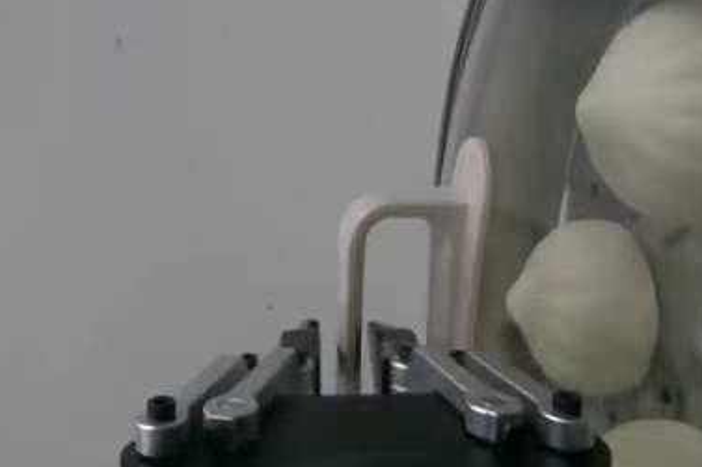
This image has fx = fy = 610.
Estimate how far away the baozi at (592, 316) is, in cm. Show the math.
True size ≈ 7.0 cm
Endpoints: (551, 233), (629, 389)
Size in the image = √((629 − 551)² + (389 − 233)²) = 174 px
Depth = focal length × true size / size in the image = 610 × 7.0 / 174 = 24.5 cm
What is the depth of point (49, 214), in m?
0.532
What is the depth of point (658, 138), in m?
0.195
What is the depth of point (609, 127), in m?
0.206
